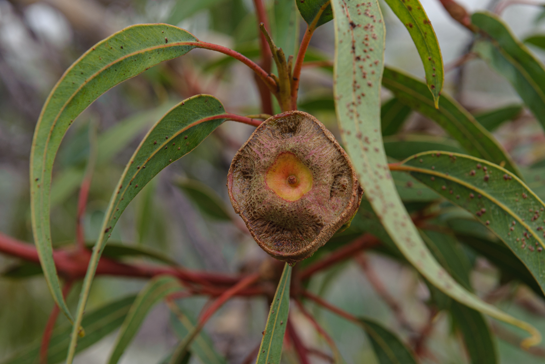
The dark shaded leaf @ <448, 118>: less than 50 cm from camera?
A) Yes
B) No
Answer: A
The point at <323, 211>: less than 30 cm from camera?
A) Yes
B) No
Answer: A
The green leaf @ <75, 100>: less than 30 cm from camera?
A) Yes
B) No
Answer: A
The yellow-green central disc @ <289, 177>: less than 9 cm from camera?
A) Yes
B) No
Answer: B
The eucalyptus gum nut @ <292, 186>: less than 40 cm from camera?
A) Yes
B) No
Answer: A
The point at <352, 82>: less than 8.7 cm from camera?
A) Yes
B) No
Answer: B
